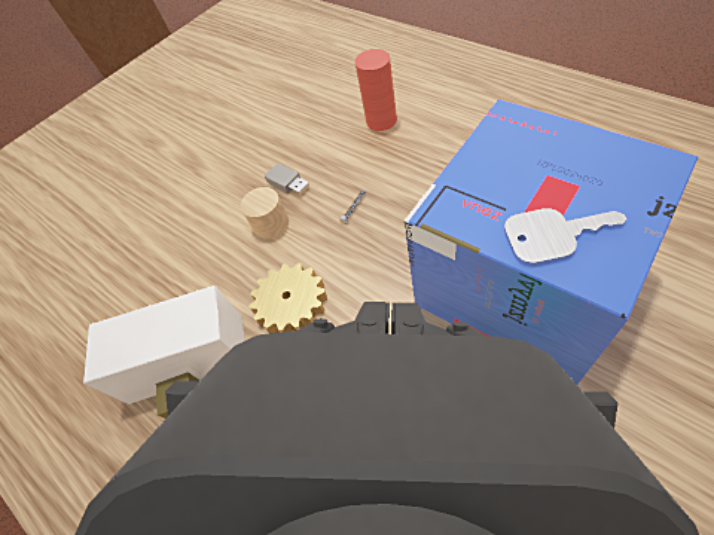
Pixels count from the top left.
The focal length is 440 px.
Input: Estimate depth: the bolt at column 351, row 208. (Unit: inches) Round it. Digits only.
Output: 13
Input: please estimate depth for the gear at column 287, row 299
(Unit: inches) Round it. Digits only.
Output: 12
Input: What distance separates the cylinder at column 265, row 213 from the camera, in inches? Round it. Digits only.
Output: 13
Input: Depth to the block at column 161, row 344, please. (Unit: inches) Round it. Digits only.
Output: 10
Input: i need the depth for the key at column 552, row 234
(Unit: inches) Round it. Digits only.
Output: 8
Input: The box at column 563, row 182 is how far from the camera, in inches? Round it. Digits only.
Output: 8
